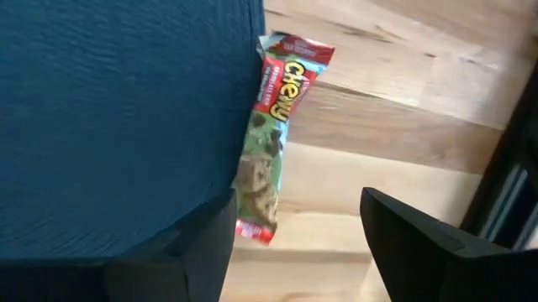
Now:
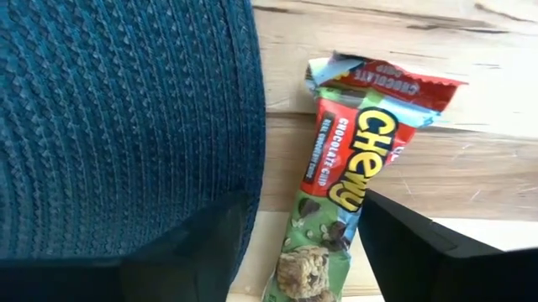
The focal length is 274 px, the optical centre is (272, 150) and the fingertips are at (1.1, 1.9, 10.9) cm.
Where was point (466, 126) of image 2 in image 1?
[375, 93]
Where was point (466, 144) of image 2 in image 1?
[375, 105]
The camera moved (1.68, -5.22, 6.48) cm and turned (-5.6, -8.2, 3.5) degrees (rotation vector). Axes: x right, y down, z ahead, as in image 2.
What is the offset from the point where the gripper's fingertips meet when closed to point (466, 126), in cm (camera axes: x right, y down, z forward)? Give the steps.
Match in image 1: (375, 93)
Lens distortion: small
With the camera's turn undone = (375, 93) rotated by (5.6, 8.2, -3.5) degrees = (421, 51)
Parallax in y = 51 - 126 = -75 px
Pixels from centre = 51 - 150 = -99 px
Depth = (focal length * move down - pixels from centre * move ahead) / parallax = (274 * (-5.22) - (-99) * 6.48) / (-75) = (-1430.28 - (-641.52)) / (-75) = -788.76 / (-75) = 10.5 cm
Right of the camera = (x - centre x) * depth / focal length = (466 - 272) * 10.5 / 274 = 7.4 cm
Down from the camera = (y - centre y) * depth / focal length = (126 - 150) * 10.5 / 274 = -0.9 cm
Offset = (right, down, depth) - fingertips = (7.4, -0.9, 10.5) - (1.1, 1.9, 10.9) = (6.3, -2.8, -0.4) cm
Is that point where the fingertips would close? no
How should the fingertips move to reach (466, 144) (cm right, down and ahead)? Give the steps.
Match in image 1: (375, 105)
Lens distortion: small
With the camera's turn undone = (375, 105) rotated by (5.6, 8.2, -3.5) degrees = (422, 65)
Parallax in y = 65 - 144 = -79 px
Pixels from centre = 65 - 150 = -85 px
Depth = (focal length * move down - pixels from centre * move ahead) / parallax = (274 * (-5.22) - (-85) * 6.48) / (-79) = (-1430.28 - (-550.8)) / (-79) = -879.48 / (-79) = 11.1 cm
Right of the camera = (x - centre x) * depth / focal length = (466 - 272) * 11.1 / 274 = 7.9 cm
Down from the camera = (y - centre y) * depth / focal length = (144 - 150) * 11.1 / 274 = -0.2 cm
Offset = (right, down, depth) - fingertips = (7.9, -0.2, 11.1) - (1.1, 1.9, 10.9) = (6.8, -2.1, 0.2) cm
Is that point where the fingertips would close? no
